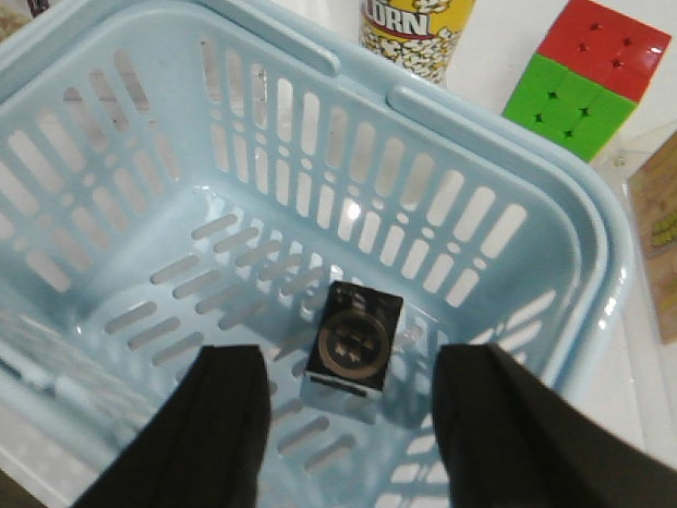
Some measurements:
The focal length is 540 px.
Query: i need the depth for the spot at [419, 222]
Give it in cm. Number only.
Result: 34.0
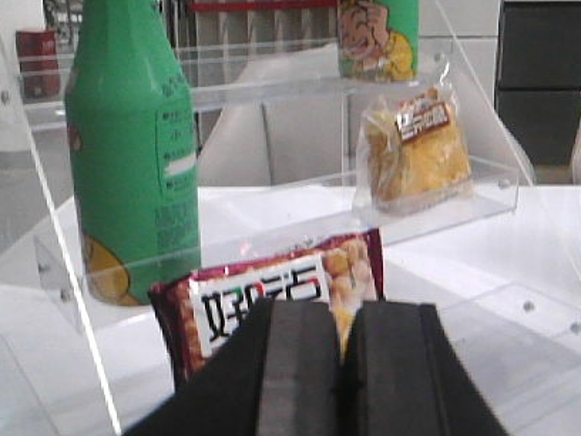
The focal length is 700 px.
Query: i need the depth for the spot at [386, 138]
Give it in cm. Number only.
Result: 49.1
